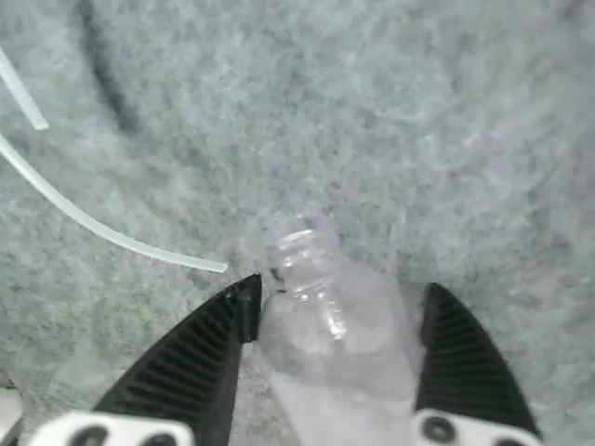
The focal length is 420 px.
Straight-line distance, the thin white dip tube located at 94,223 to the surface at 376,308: 9.2 cm.
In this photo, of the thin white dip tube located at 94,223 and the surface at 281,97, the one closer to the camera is the surface at 281,97.
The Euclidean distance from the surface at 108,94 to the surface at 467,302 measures 11.9 cm.
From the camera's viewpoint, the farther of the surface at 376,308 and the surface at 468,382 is the surface at 376,308.
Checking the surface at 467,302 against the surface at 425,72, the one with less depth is the surface at 425,72.
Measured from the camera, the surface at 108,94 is 11.6 cm away.
